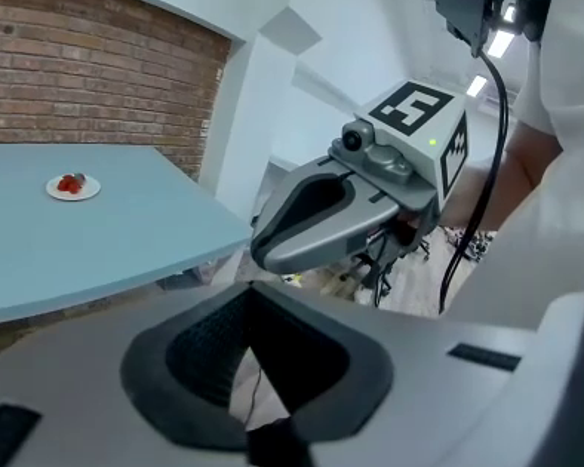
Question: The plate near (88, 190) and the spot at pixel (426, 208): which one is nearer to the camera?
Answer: Closer: the spot at pixel (426, 208)

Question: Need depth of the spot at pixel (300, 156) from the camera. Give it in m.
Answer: It's roughly 1.92 m from the lens.

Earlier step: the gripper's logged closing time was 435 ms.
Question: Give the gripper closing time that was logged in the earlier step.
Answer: The logged closing time was 435 ms.

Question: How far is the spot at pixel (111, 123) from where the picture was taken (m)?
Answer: Approximately 0.71 m.

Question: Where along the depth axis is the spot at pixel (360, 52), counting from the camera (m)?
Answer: The camera is 1.75 m from the spot at pixel (360, 52).

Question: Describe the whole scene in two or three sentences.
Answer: A gripper's dark-lined jaws fill the bottom of the view, and a second grey gripper carrying a box with black-and-white markers is held up by a person on the right. To the left, a pale blue table holds a white plate with some red items on it. A brick wall and white walls are in the background.

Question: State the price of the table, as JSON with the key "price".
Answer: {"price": "can't tell from the photo"}

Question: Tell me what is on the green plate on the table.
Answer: The plate is white, with red items on it.

